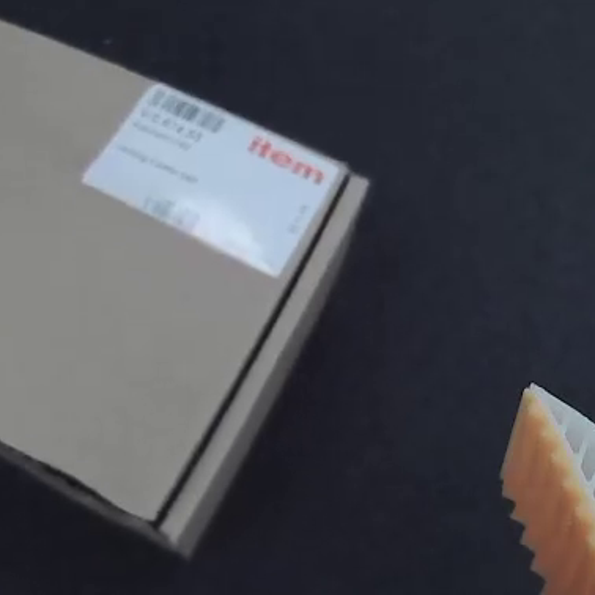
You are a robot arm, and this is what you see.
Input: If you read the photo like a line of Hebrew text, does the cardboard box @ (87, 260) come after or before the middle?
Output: after
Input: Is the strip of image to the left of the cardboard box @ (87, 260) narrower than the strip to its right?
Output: yes
